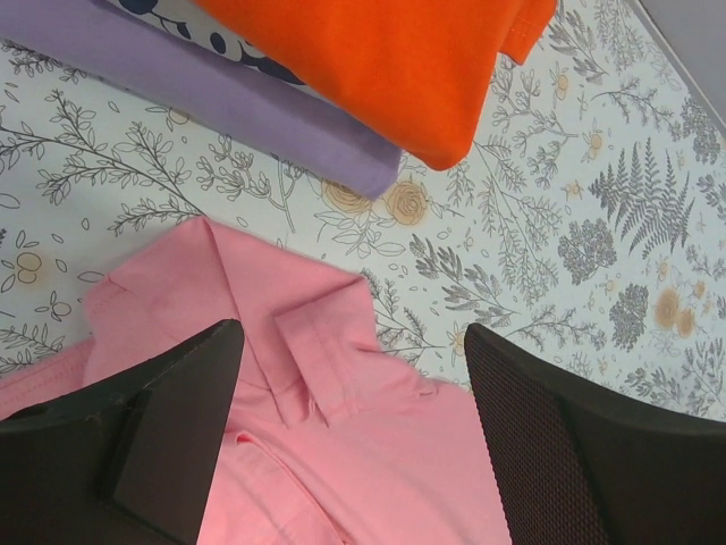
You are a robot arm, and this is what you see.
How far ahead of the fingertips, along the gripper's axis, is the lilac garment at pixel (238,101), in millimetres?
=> Something like 106 millimetres.
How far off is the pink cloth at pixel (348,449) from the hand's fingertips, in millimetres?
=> Distance is 157 millimetres.
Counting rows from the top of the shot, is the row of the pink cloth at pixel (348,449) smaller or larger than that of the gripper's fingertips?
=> The row number is larger for the pink cloth at pixel (348,449).
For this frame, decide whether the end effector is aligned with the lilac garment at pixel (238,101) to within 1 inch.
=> no
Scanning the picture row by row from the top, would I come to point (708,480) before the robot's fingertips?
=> No.
